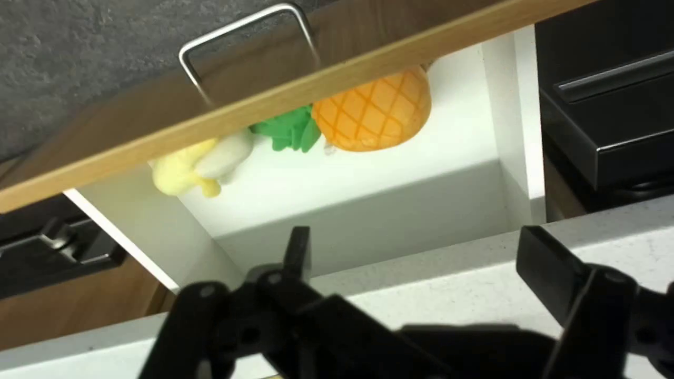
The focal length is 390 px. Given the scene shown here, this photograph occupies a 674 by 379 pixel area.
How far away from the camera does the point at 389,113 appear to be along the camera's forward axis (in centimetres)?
29.8

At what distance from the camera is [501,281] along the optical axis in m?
0.299

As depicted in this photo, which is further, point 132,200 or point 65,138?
point 132,200

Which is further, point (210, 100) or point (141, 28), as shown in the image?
point (141, 28)

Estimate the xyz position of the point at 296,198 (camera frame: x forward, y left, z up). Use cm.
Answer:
(46.6, 5.1, -1.0)

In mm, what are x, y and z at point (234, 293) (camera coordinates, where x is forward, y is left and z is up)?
(116, 31, -31)

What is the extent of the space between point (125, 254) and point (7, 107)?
106.3cm

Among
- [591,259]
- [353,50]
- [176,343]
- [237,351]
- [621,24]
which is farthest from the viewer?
[621,24]

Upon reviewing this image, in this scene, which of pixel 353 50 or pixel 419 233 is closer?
pixel 353 50

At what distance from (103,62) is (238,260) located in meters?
0.918

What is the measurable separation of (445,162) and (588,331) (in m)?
0.351

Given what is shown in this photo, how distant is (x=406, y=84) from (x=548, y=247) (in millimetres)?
187

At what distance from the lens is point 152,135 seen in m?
0.258

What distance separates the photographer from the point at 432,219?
0.471 m

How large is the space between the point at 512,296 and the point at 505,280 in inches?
0.93

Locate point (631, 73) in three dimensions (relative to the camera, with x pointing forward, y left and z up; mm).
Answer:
(353, -267, 106)

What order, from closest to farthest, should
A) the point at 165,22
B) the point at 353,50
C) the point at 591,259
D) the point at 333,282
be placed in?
the point at 353,50 < the point at 591,259 < the point at 333,282 < the point at 165,22

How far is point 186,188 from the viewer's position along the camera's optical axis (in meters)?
0.402

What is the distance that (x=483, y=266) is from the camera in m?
0.293

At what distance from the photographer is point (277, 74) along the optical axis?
0.254 m

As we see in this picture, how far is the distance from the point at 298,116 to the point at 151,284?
10.50 inches

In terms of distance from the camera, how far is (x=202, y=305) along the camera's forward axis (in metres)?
0.102

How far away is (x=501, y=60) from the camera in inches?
11.74
